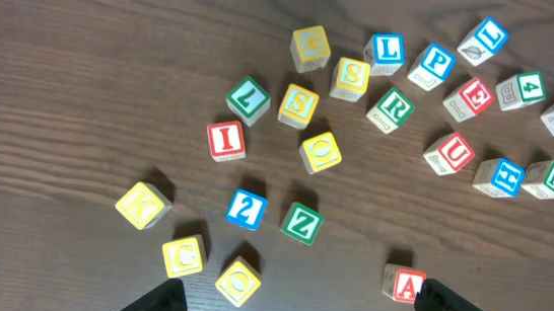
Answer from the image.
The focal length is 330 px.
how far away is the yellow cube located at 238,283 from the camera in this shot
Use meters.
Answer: 0.287m
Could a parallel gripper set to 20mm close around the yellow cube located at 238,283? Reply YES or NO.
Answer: NO
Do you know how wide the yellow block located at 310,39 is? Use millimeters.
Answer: 29mm
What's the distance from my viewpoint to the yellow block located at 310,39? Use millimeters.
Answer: 310mm
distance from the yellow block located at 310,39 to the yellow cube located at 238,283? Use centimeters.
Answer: 23.4cm
